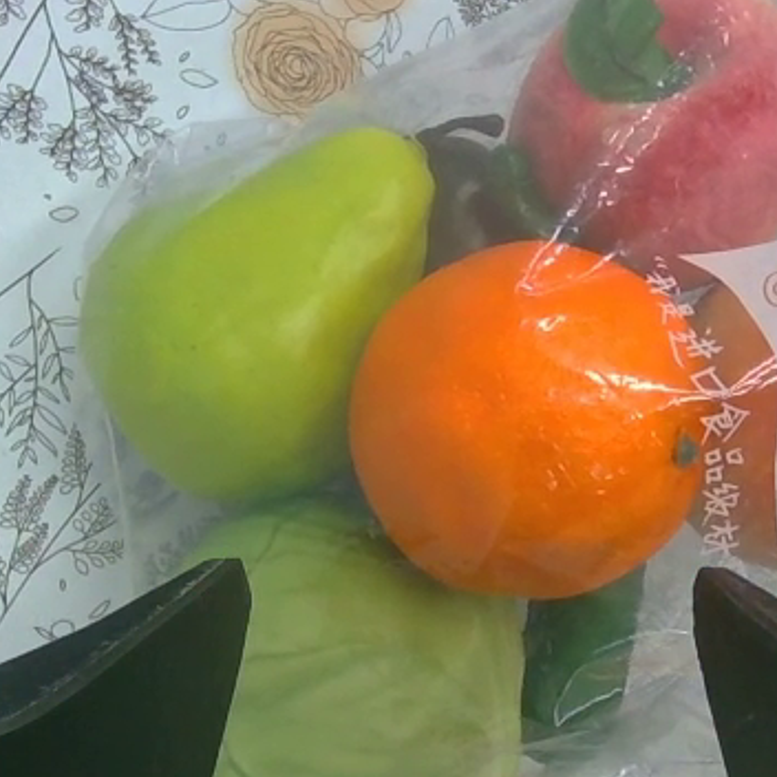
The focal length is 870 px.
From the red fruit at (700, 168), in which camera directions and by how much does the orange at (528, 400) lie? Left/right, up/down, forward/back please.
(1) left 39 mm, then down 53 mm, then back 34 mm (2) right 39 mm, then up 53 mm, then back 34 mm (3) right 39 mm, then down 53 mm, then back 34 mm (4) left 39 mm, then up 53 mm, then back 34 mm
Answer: (1) left 39 mm, then down 53 mm, then back 34 mm
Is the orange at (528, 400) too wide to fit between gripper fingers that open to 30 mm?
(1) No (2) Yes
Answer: (2) Yes
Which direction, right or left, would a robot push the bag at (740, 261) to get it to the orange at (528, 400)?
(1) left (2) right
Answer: (1) left
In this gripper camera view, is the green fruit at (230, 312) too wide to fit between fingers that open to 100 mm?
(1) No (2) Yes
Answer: (1) No
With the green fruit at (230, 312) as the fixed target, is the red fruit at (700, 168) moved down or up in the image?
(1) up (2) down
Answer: (2) down
